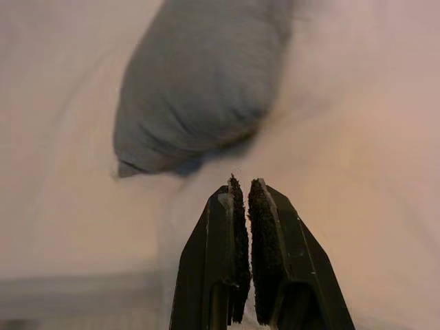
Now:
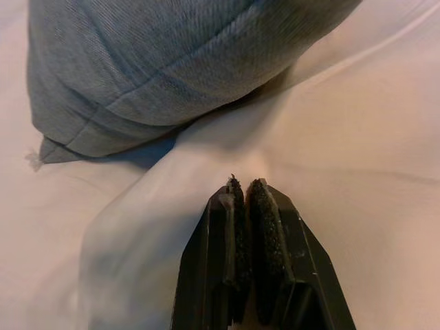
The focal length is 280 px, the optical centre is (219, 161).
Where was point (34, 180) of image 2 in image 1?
[115, 189]
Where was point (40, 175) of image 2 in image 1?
[117, 186]
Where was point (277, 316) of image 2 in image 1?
on the gripper
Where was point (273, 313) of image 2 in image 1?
on the gripper
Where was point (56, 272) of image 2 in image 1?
[139, 239]
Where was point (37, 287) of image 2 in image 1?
[130, 248]
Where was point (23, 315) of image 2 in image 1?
[125, 264]
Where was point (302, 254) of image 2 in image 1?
on the gripper
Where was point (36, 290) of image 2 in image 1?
[130, 250]
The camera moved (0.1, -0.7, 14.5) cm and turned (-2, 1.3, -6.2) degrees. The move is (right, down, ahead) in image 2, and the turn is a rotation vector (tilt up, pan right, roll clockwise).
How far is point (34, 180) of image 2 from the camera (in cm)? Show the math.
Same point in image 1: (115, 189)
Lens distortion: small
With the camera's turn undone = (115, 189) rotated by (2, -1.3, 6.2) degrees = (106, 168)
Shift in x = 106 - 34 = 72 px
Pixels from centre = 106 - 219 = -113 px
Depth = (focal length · move right - pixels from centre · move ahead) / shift = (280 · 0.1 - (-113) · 14.5) / 72 = (28 - (-1638.5)) / 72 = 1666.5 / 72 = 23.1 cm
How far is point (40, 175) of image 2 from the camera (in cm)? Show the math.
Same point in image 1: (117, 186)
Lens distortion: small
With the camera's turn undone = (117, 186) rotated by (2, -1.3, 6.2) degrees = (108, 165)
Shift in x = 108 - 40 = 68 px
Pixels from centre = 108 - 219 = -111 px
Depth = (focal length · move right - pixels from centre · move ahead) / shift = (280 · 0.1 - (-111) · 14.5) / 68 = (28 - (-1609.5)) / 68 = 1637.5 / 68 = 24.1 cm
